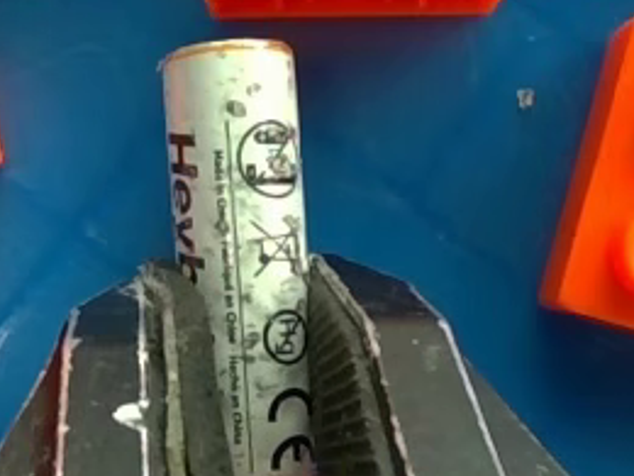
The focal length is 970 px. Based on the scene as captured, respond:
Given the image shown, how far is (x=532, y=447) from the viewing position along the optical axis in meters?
0.072

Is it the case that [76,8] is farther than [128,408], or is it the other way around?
[76,8]

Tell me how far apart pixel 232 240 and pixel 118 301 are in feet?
0.042

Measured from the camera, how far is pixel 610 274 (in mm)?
100

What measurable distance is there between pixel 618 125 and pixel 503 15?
1.8cm

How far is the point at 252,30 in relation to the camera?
0.357 ft

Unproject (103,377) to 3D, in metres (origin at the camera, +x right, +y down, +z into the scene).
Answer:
(-0.017, 0.011, 0.074)

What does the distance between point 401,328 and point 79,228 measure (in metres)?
0.043

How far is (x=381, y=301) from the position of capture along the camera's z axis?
8.6 cm

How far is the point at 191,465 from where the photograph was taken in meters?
0.069

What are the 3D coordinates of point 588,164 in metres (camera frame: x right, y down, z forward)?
(0.027, -0.007, 0.103)

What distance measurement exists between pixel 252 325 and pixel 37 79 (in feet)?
0.130

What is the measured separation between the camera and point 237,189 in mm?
92

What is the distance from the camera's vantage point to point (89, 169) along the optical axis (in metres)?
0.107

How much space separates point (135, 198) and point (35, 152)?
1.3 centimetres

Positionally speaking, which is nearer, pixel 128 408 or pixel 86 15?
pixel 128 408

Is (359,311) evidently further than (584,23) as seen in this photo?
No

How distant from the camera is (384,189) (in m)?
0.109

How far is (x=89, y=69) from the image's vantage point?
0.107m

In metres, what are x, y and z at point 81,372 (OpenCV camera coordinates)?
(-0.018, 0.011, 0.074)

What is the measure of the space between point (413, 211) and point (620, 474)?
0.034 m
